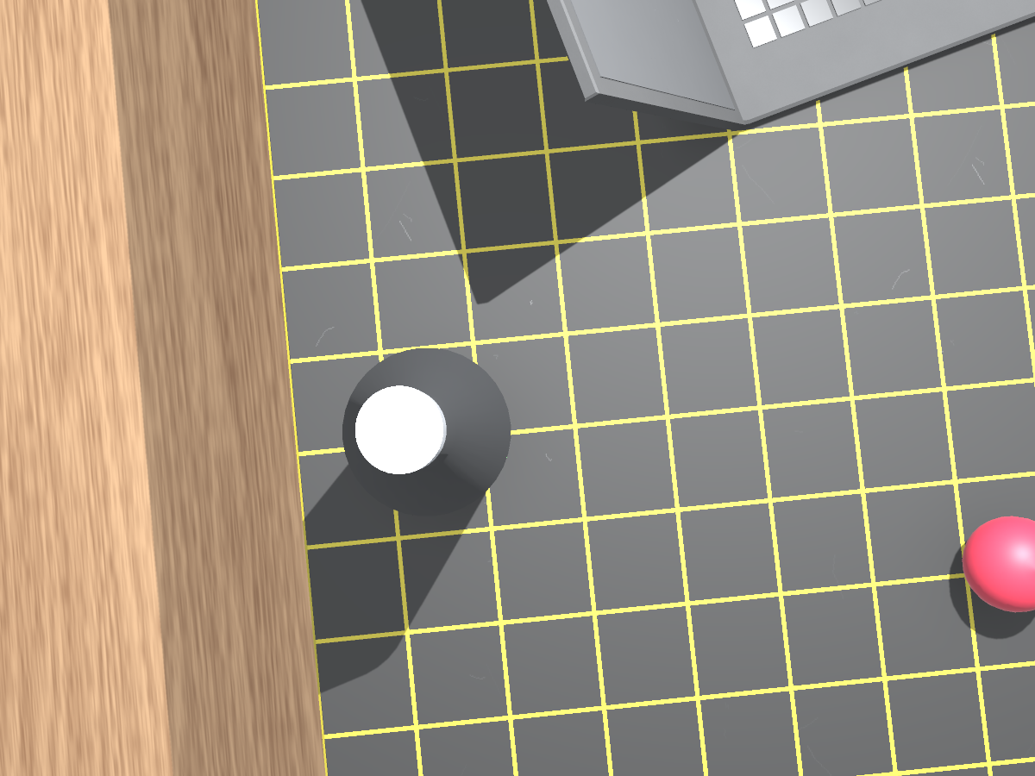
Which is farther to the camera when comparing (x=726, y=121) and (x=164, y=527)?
(x=164, y=527)

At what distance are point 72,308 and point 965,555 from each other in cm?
128.3

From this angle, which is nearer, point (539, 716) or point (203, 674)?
point (539, 716)

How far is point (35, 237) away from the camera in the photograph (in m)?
1.51

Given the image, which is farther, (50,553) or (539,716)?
(50,553)

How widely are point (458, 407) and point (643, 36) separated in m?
0.24

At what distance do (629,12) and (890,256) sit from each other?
0.24 metres

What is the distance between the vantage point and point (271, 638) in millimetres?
1483

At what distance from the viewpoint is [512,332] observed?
658mm

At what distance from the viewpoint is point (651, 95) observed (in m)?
0.53

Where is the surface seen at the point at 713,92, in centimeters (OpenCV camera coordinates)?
(11.6, -17.5, 61.9)

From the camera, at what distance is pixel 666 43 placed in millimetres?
575

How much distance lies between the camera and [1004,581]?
60.3 cm

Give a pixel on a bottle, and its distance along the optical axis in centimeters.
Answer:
(420, 430), 35.4 centimeters

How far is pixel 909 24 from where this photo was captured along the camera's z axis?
65.7 centimetres

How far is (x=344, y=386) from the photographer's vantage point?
65.6 centimetres

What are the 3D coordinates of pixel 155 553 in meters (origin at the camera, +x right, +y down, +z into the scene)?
(-0.516, 0.236, 1.487)

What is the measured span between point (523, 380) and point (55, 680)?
3.718 ft
